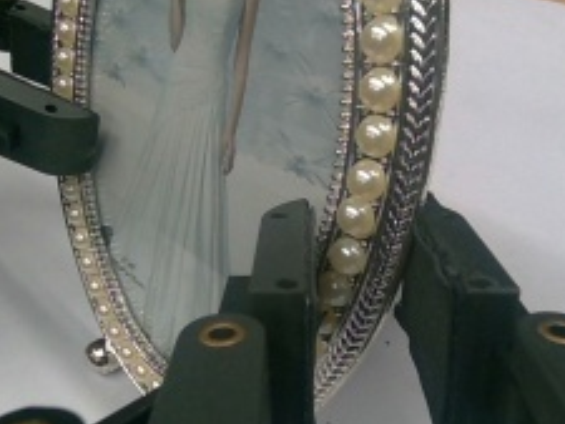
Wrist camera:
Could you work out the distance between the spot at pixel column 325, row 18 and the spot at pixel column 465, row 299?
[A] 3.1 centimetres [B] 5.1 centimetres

[B] 5.1 centimetres

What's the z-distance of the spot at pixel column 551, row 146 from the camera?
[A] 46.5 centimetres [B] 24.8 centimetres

[B] 24.8 centimetres

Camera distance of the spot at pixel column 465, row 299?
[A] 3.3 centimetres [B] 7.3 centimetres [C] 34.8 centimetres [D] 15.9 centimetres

[B] 7.3 centimetres

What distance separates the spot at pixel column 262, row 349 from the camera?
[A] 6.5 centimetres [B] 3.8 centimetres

[A] 6.5 centimetres

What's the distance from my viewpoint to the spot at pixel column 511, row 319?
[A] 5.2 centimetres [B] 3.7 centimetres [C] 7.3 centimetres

[C] 7.3 centimetres

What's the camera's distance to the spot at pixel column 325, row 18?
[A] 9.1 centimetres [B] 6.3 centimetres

[A] 9.1 centimetres

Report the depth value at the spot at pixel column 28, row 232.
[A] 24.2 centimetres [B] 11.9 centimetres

[A] 24.2 centimetres

